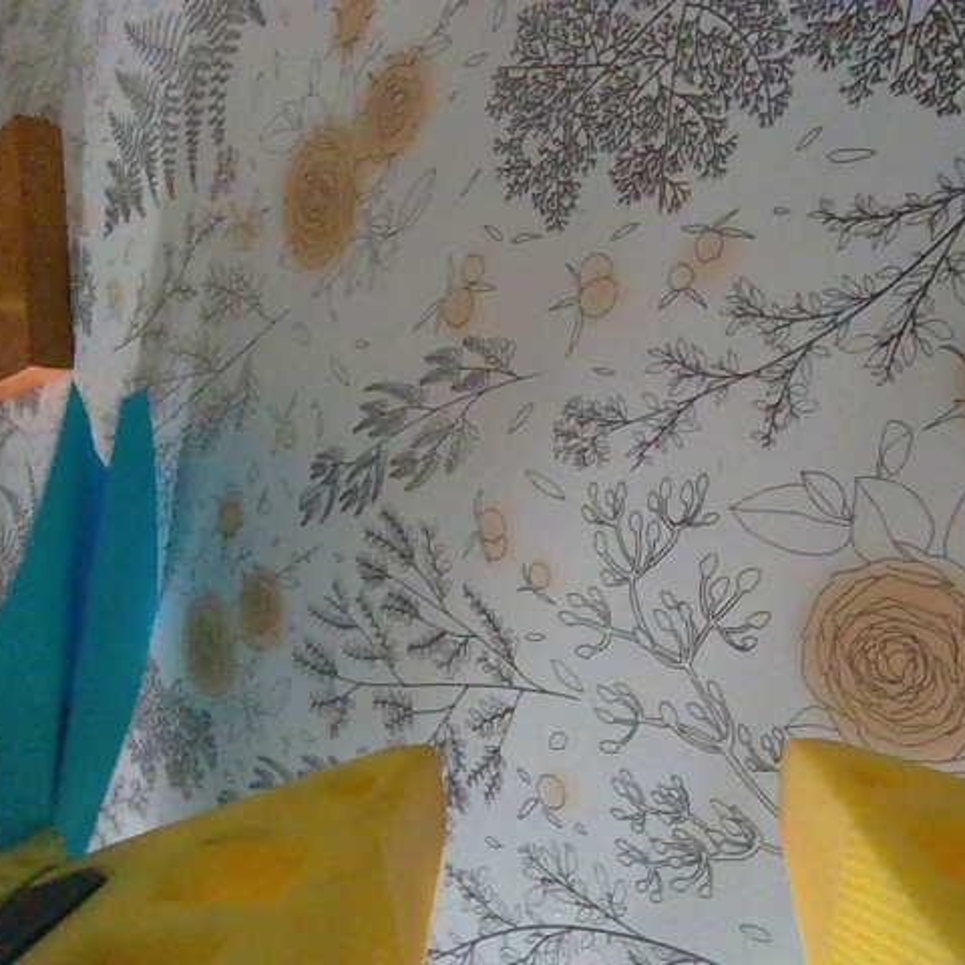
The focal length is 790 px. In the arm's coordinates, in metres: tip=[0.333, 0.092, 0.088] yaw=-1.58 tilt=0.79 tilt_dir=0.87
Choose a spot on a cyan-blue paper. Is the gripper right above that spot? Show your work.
Cyan-blue paper: pixel (49, 684)
Where the gripper would land: (845, 670)
Error right in the image ≈ -0.261 m
Error up in the image ≈ -0.025 m
Image right, in the arm's axes = (cos(yaw), sin(yaw)) = (cos(-1.58), sin(-1.58)) = (-0.009, -1.000)
Image up, in the arm's axes = (-sin(yaw), cos(yaw)) = (1.000, -0.009)
Move = error right × image right + error up × image up = -0.261 × (-0.009, -1.000) + (-0.025) × (1.000, -0.009) = (-0.023, 0.261) m
New position = tip + move = (0.333, 0.092) + (-0.023, 0.261) = (0.310, 0.353) m
Distance to move = √((-0.023)² + 0.261²) = 0.262 m
Lined up (within 0.02 m)? 0.262 ≥ 0.02, so no
